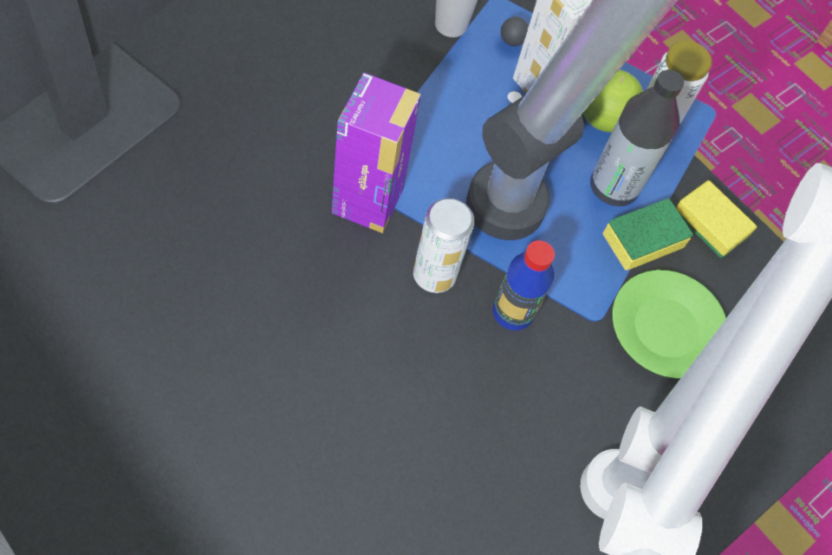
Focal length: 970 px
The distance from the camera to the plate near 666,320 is 45.9 inches.
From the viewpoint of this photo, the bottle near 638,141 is 44.0 inches away.
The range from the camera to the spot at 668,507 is 27.9 inches.
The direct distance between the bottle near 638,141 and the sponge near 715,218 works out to 6.9 inches.
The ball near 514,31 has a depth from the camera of 51.4 inches.
